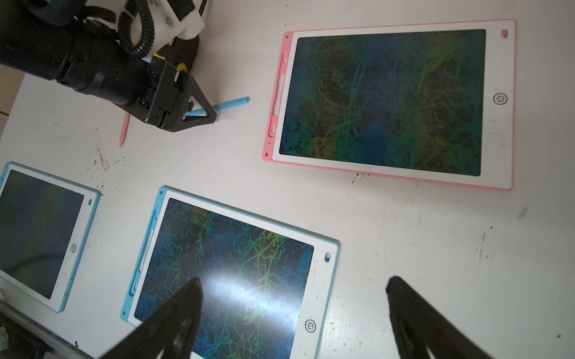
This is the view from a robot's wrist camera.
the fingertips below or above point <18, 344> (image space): above
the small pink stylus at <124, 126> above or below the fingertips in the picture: above
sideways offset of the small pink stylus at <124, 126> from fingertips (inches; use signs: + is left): 11.6
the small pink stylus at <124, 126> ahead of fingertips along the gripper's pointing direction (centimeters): 28.8
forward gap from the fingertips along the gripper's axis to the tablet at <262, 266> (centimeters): 12.1
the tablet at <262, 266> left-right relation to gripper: left
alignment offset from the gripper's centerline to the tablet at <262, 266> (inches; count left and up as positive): 1.4, -4.9
